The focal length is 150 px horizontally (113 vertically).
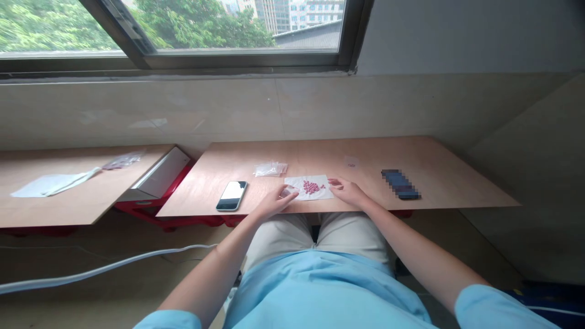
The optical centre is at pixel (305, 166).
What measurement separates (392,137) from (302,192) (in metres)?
0.624

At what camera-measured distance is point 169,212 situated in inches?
19.56

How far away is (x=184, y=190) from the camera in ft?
1.888

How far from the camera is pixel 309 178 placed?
60.1cm

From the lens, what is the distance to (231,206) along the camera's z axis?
510 mm

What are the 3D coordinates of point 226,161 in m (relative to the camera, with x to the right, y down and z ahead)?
(-0.368, -0.033, 0.696)

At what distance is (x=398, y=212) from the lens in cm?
104.3

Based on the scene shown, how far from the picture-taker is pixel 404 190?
1.795 ft

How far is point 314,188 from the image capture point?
1.842ft

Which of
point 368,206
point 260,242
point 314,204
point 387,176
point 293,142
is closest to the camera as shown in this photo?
point 368,206

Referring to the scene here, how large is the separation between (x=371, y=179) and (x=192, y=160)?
1.020 meters

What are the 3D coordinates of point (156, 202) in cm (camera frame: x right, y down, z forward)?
(-71.7, 22.9, 72.1)

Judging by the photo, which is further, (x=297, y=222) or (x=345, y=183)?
(x=297, y=222)

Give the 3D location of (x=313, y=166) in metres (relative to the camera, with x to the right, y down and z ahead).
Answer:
(0.038, 0.002, 0.660)

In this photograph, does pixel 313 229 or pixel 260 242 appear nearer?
pixel 260 242

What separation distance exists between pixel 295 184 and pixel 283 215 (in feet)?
0.506

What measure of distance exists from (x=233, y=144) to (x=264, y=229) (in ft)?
1.941

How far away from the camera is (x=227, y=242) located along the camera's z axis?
321 millimetres

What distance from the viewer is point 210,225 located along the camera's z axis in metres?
1.053

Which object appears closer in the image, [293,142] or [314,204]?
[314,204]

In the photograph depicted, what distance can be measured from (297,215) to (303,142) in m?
0.473

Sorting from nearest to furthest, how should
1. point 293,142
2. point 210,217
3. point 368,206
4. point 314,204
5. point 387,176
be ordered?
point 368,206 → point 314,204 → point 387,176 → point 293,142 → point 210,217

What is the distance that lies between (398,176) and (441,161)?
240 millimetres
